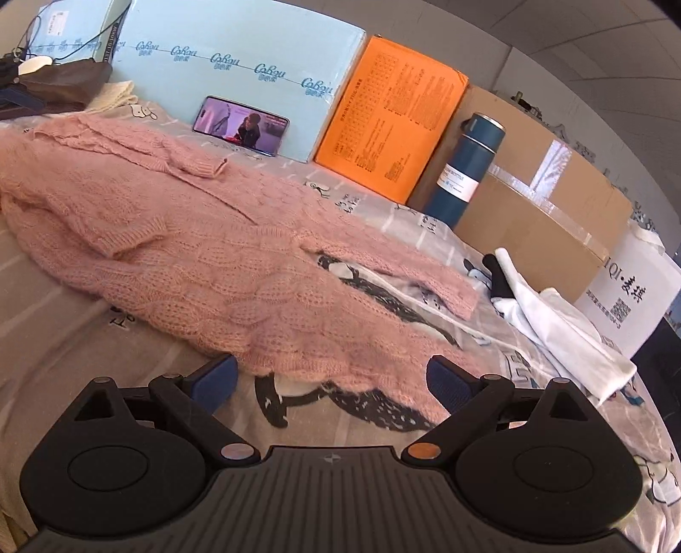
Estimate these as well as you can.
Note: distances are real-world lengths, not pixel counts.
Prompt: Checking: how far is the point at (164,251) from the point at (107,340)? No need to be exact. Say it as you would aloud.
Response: Seven centimetres.

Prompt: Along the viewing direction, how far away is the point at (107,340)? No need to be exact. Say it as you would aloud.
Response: Twelve centimetres.

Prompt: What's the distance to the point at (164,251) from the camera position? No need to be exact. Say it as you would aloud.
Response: Seventeen centimetres.

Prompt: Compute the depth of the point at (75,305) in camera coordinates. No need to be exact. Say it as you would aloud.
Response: Thirteen centimetres.

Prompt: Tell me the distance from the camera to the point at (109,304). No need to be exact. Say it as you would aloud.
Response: Fourteen centimetres.

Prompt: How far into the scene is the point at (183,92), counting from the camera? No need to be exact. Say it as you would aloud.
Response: Forty-five centimetres.

